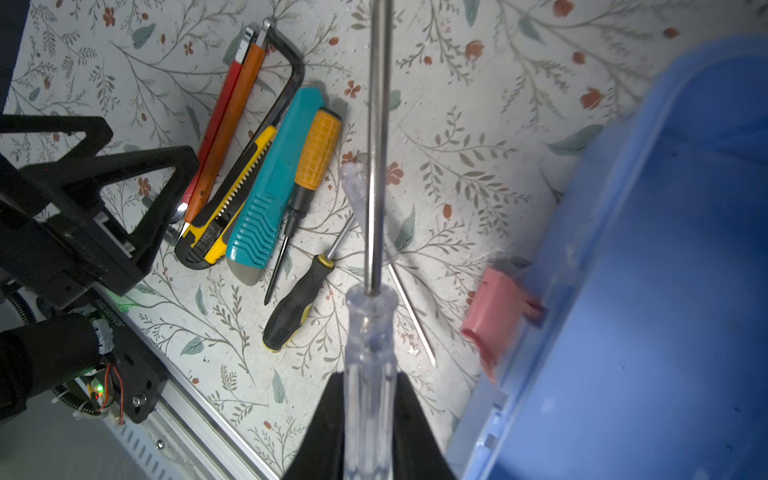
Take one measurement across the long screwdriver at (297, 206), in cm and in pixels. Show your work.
True span: about 16.1 cm
Edges: (264, 304), (331, 111)
Apparent span = sqrt((331 - 264)^2 + (304 - 111)^2) = 204 px
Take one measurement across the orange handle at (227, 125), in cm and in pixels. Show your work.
True span: about 15.4 cm
Edges: (189, 222), (259, 47)
Apparent span = sqrt((259 - 189)^2 + (222 - 47)^2) = 188 px
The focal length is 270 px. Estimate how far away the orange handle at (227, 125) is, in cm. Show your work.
Distance from the camera = focal length * true span / apparent span = 270 * 15.4 / 188 = 22.1 cm
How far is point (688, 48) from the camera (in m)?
0.150
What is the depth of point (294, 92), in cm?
21.7
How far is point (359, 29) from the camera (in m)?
0.202
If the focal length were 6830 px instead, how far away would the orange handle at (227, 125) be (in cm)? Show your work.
Distance from the camera = focal length * true span / apparent span = 6830 * 15.4 / 188 = 559.5 cm
